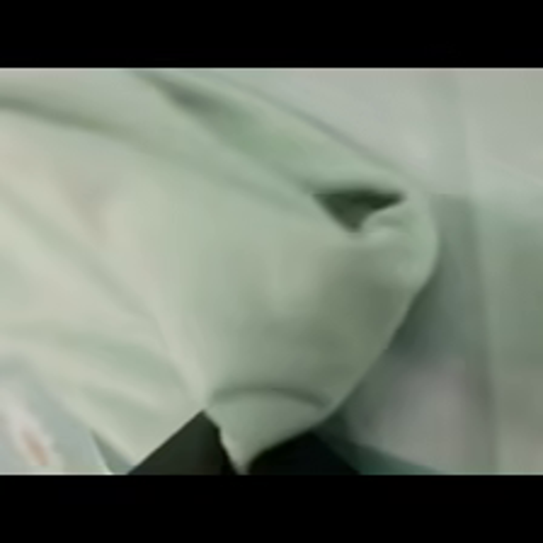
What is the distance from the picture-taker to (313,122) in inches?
6.13

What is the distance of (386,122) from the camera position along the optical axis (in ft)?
0.468

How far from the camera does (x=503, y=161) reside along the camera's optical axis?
0.122 meters

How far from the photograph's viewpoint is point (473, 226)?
5.34 inches

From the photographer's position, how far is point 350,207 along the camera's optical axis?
0.156 metres

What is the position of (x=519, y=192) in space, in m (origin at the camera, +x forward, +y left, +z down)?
(0.122, -0.062, -0.024)

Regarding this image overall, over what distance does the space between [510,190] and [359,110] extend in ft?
0.145

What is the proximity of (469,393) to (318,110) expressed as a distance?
90 millimetres

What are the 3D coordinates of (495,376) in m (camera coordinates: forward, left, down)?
(0.149, -0.070, 0.020)

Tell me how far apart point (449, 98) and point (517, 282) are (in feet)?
0.151

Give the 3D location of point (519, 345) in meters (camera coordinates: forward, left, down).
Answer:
(0.140, -0.071, 0.011)

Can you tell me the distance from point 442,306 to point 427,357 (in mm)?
18

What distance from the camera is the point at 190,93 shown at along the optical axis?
0.173 m

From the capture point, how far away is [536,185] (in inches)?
4.54

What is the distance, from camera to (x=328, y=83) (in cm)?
14.8

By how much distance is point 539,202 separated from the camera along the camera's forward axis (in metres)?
0.117

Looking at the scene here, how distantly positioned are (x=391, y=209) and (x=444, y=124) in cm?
2.6
